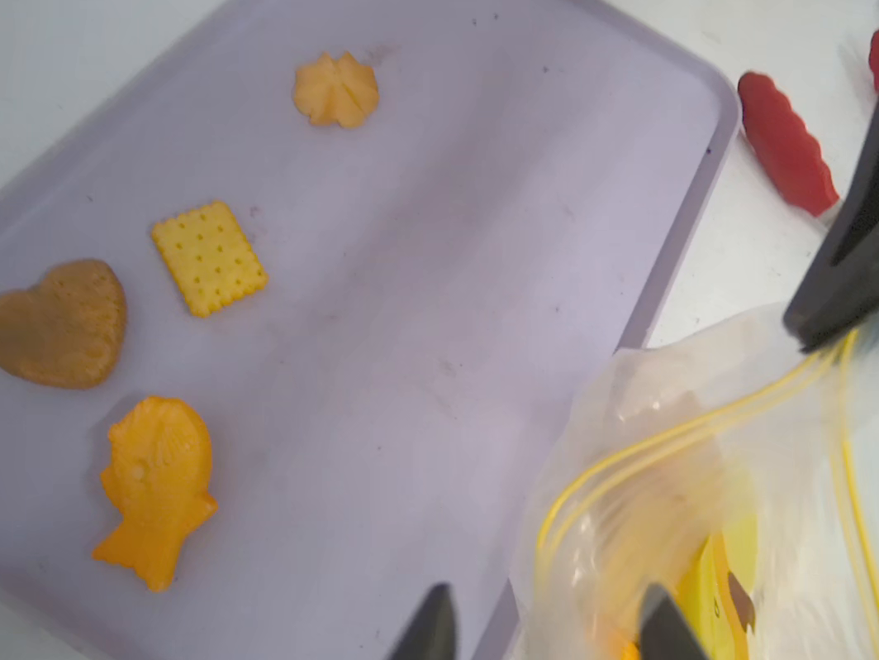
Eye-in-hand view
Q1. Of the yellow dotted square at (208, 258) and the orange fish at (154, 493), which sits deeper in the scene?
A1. yellow dotted square

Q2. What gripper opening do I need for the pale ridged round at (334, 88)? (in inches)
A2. 1.8

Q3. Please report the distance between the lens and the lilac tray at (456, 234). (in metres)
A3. 0.295

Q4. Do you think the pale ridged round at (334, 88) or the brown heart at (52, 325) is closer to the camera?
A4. brown heart

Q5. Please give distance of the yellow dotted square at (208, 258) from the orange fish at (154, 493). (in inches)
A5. 3.9

